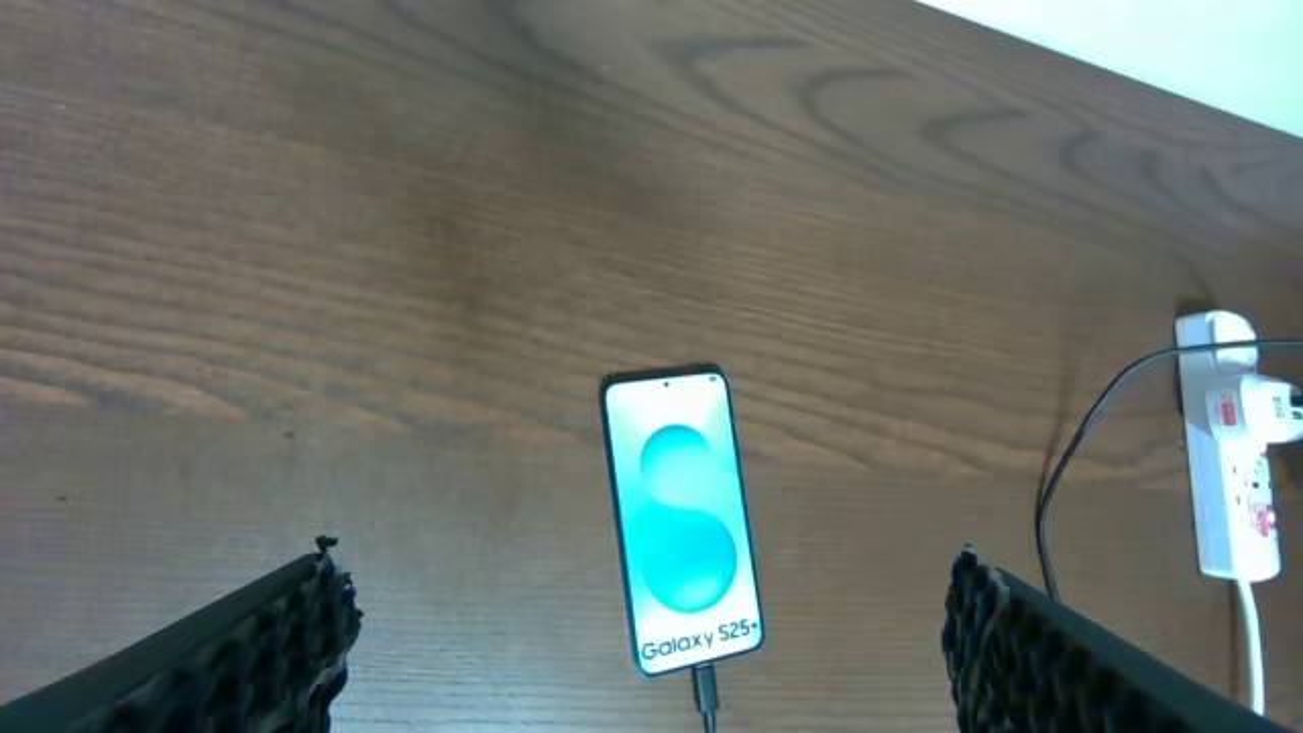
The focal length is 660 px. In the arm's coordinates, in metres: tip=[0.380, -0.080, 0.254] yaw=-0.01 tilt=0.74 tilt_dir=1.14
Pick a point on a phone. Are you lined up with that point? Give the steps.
Phone: pixel (666, 406)
Going straight down, the gripper lands at: (476, 529)
Gap right in the picture: about 0.098 m
Gap up in the picture: about 0.067 m
Picture right, in the arm's axes = (cos(yaw), sin(yaw)) = (cos(-0.01), sin(-0.01)) = (1.000, -0.010)
Picture up, in the arm's axes = (-sin(yaw), cos(yaw)) = (0.010, 1.000)
Move = gap right * picture right + gap up * picture up = 0.098 * (1.000, -0.010) + 0.067 * (0.010, 1.000) = (0.099, 0.066) m
New position = tip + move = (0.380, -0.080) + (0.099, 0.066) = (0.479, -0.014) m
Length of the move = sqrt(0.099^2 + 0.066^2) = 0.119 m
Lined up (within 0.02 m)? 0.119 >= 0.02, so no
